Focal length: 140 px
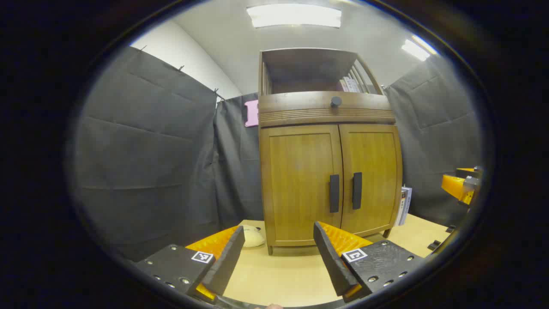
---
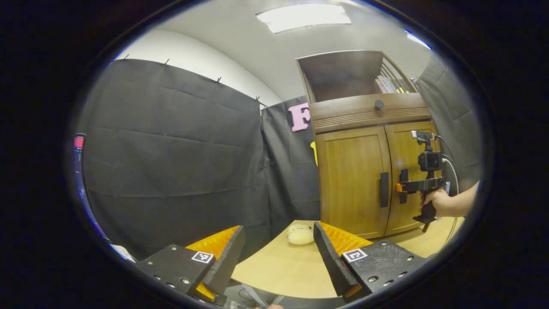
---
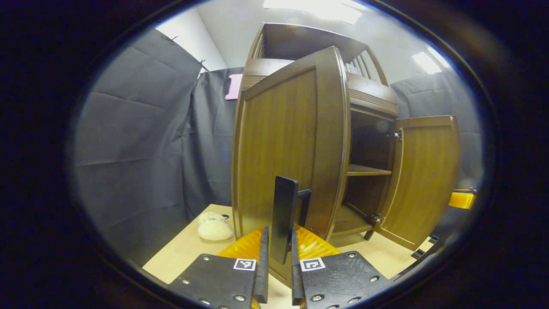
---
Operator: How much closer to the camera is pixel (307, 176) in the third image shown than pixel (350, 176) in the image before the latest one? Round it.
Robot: 14 cm
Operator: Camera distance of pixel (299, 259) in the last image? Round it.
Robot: 7 cm
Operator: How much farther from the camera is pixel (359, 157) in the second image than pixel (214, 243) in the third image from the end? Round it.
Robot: 19 cm
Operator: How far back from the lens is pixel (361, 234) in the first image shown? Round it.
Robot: 28 cm
